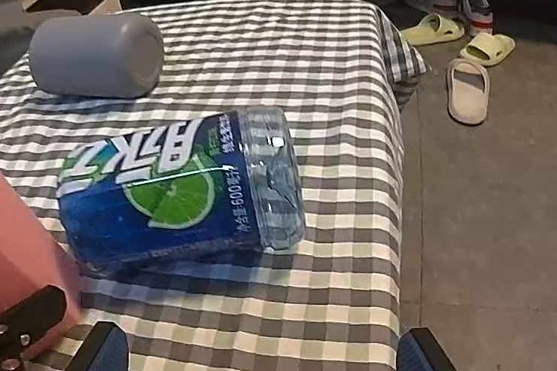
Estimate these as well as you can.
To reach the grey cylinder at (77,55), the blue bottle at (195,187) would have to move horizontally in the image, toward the left.
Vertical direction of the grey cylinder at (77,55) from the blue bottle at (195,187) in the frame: up
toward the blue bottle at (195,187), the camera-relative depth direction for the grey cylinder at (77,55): closer
